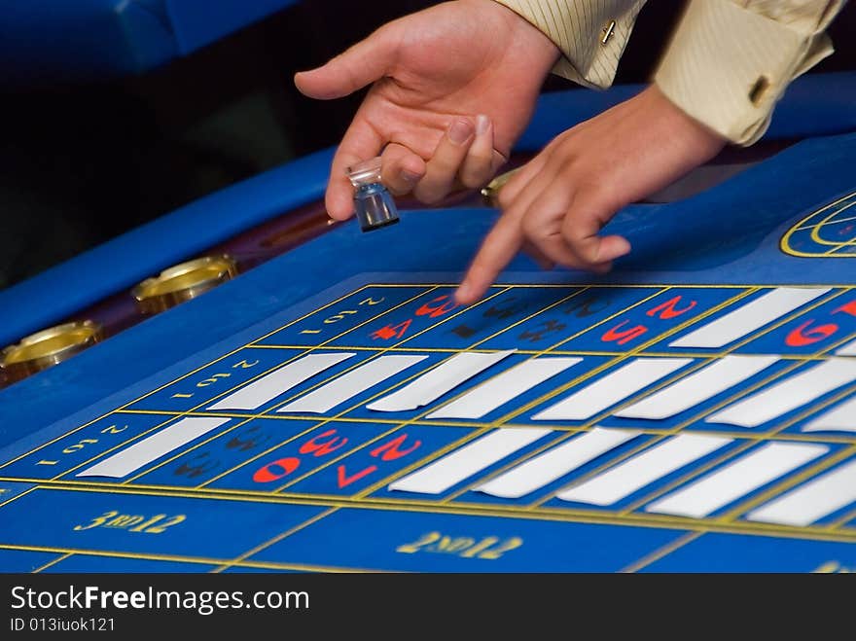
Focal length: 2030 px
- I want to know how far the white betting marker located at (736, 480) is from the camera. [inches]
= 55.1
